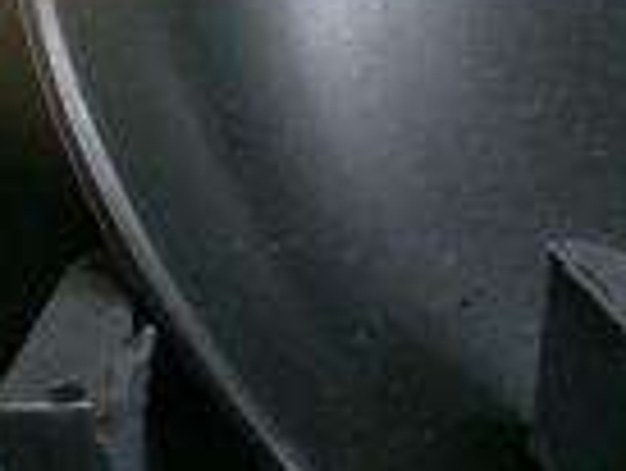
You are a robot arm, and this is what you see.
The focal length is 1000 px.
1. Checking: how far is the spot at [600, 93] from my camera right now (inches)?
~6.3 in
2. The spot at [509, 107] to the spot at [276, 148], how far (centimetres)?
~4.5 cm
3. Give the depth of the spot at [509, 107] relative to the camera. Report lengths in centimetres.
~14.8 cm
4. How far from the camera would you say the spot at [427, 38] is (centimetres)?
~14.8 cm
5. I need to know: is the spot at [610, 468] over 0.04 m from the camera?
yes
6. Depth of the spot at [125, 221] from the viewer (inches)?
~3.4 in
